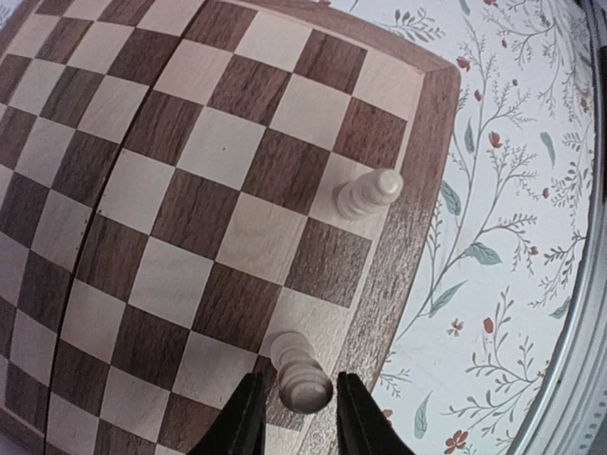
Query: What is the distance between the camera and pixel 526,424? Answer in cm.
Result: 16.5cm
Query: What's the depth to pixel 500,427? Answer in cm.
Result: 16.2cm
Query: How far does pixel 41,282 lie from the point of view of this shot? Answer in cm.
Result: 11.4cm
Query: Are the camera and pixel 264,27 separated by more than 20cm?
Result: No
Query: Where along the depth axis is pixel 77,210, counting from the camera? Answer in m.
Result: 0.120m
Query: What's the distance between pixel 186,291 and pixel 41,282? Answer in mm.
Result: 74mm
